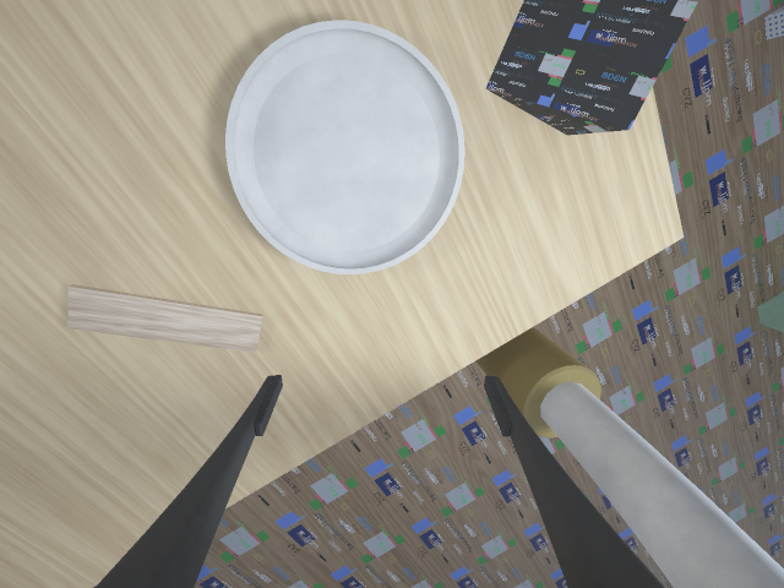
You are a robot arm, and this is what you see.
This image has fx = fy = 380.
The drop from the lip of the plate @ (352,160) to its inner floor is 1.2cm.
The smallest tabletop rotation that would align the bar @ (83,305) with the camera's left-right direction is 15 deg.
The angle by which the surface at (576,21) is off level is 39 deg.
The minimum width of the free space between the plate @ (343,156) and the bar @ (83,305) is 5.9cm.
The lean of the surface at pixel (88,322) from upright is 90 deg.
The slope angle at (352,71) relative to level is 0 deg.
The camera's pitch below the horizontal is 67 deg.
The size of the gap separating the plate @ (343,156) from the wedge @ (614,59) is 3.5cm.
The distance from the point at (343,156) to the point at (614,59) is 20.0cm.
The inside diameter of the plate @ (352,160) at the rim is 16.7cm.
